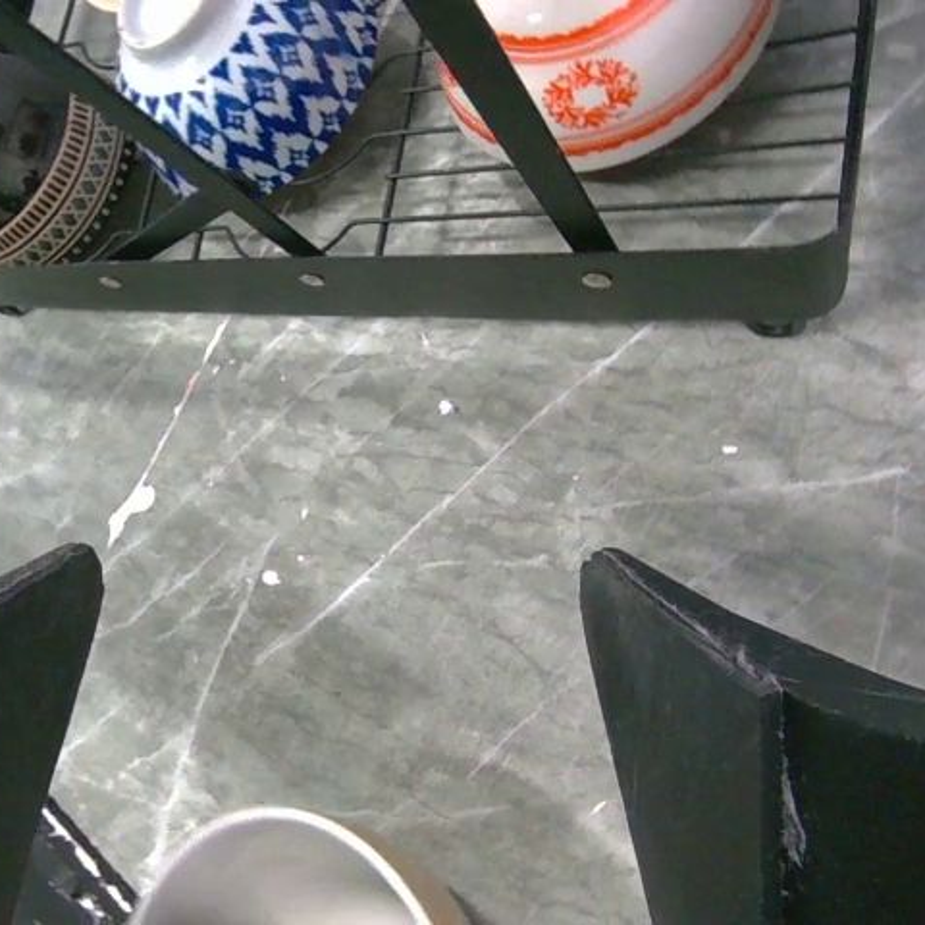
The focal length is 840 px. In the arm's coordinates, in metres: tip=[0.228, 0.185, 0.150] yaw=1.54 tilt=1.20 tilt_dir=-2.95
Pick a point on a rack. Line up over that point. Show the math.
Rack: pixel (688, 261)
Spot straight below the gripper: (572, 621)
Offset right in the picture: about 0.054 m
Offset up in the picture: about 0.084 m
Picture right, in the arm's axes = (cos(yaw), sin(yaw)) = (cos(1.54), sin(1.54)) = (0.031, 1.000)
Picture up, in the arm's axes = (-sin(yaw), cos(yaw)) = (-1.000, 0.031)
Move = offset right * picture right + offset up * picture up = 0.054 * (0.031, 1.000) + 0.084 * (-1.000, 0.031) = (-0.082, 0.057) m
Goal = tip + move = (0.228, 0.185) + (-0.082, 0.057) = (0.146, 0.242) m
Length of the move = sqrt((-0.082)^2 + 0.057^2) = 0.100 m
Lined up before the move (within 0.02 m)? 0.100 >= 0.02, so no
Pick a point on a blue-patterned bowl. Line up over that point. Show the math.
Blue-patterned bowl: pixel (245, 72)
Spot straight below the gripper: (572, 621)
Offset right in the picture: about -0.086 m
Offset up in the picture: about 0.192 m
Picture right, in the arm's axes = (cos(yaw), sin(yaw)) = (cos(1.54), sin(1.54)) = (0.031, 1.000)
Picture up, in the arm's axes = (-sin(yaw), cos(yaw)) = (-1.000, 0.031)
Move = offset right * picture right + offset up * picture up = -0.086 * (0.031, 1.000) + 0.192 * (-1.000, 0.031) = (-0.195, -0.080) m
Goal = tip + move = (0.228, 0.185) + (-0.195, -0.080) = (0.033, 0.105) m
Length of the move = sqrt((-0.195)^2 + (-0.080)^2) = 0.211 m
Lined up before the move (within 0.02 m)? 0.211 >= 0.02, so no
